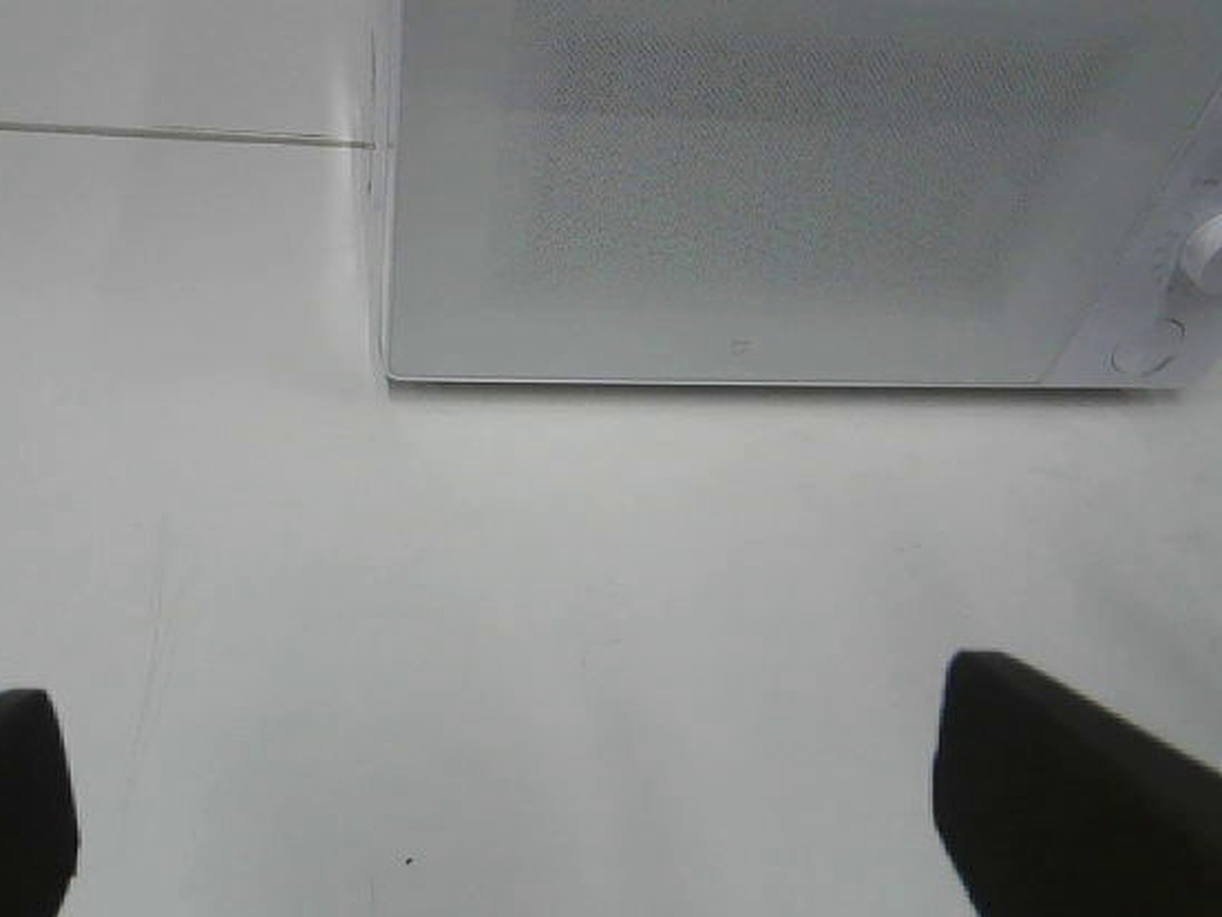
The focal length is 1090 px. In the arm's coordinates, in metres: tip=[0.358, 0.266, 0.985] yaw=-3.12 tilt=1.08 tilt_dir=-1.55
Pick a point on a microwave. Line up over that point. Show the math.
Microwave: pixel (776, 193)
Where the gripper would land: below the picture
Error right in the picture ≈ 0.120 m
Error up in the picture ≈ 0.349 m
Picture right, in the arm's axes = (cos(yaw), sin(yaw)) = (cos(-3.12), sin(-3.12)) = (-1.000, -0.022)
Picture up, in the arm's axes = (-sin(yaw), cos(yaw)) = (0.022, -1.000)
Move = error right × picture right + error up × picture up = 0.120 × (-1.000, -0.022) + 0.349 × (0.022, -1.000) = (-0.112, -0.352) m
New position = tip + move = (0.358, 0.266) + (-0.112, -0.352) = (0.246, -0.086) m
Distance to move = √((-0.112)² + (-0.352)²) = 0.369 m
Lined up already (within 0.02 m)? 0.369 ≥ 0.02, so no
